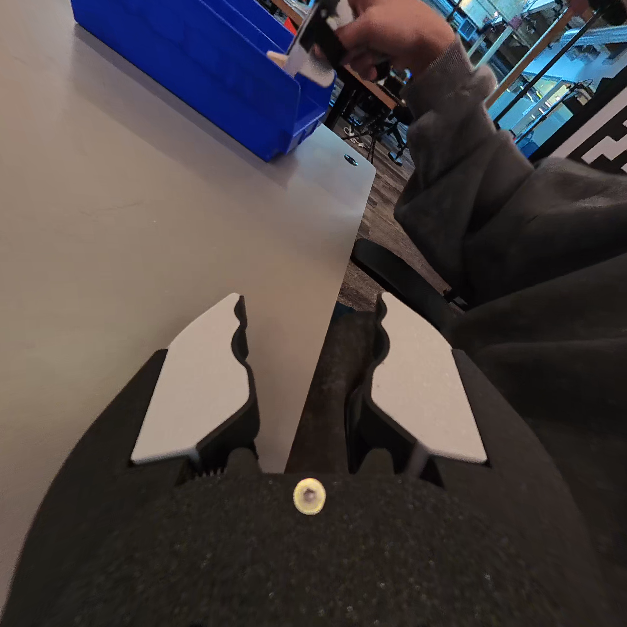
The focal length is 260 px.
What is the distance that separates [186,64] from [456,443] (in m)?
0.444

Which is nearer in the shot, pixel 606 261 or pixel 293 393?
pixel 293 393

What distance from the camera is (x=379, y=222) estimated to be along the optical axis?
7.387 ft

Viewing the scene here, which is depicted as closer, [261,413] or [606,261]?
[261,413]

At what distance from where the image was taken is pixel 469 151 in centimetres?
32.5

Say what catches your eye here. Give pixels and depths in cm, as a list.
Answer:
- blue bin (203, 68): 30.5 cm
- grey table (102, 220): 19.8 cm

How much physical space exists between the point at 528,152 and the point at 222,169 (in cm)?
314.8

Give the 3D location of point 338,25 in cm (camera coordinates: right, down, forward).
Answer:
(3.0, -34.8, 31.8)

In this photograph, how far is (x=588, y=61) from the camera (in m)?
4.270

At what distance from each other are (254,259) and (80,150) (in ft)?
0.543

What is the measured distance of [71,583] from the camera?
0.040 meters

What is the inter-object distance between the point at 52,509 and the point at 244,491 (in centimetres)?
3.7

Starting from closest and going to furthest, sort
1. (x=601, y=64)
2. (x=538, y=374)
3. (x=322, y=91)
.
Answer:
(x=538, y=374)
(x=322, y=91)
(x=601, y=64)

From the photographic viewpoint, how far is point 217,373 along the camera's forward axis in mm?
80

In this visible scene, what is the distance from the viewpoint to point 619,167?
1.414ft

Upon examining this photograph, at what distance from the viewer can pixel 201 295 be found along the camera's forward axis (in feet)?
0.682

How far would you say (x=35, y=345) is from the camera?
0.463 feet

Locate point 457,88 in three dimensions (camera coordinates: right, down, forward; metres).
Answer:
(0.169, -0.264, 0.309)
